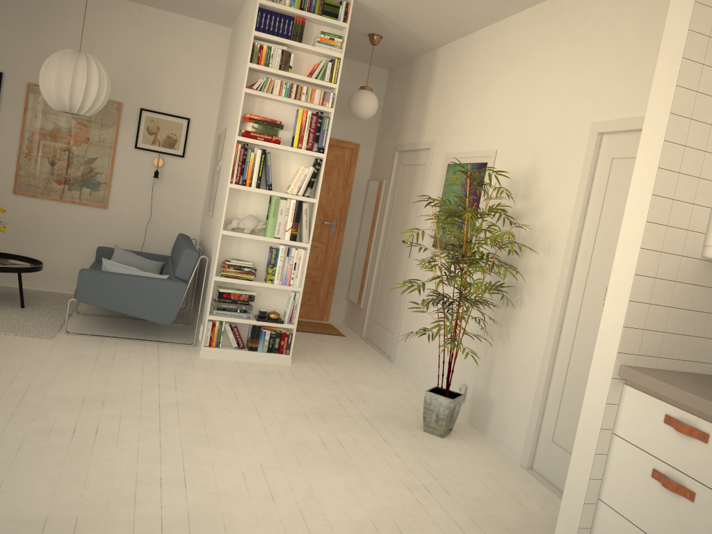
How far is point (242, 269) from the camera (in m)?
4.83
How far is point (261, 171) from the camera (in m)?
4.75
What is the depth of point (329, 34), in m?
4.79
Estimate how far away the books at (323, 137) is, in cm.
489.1
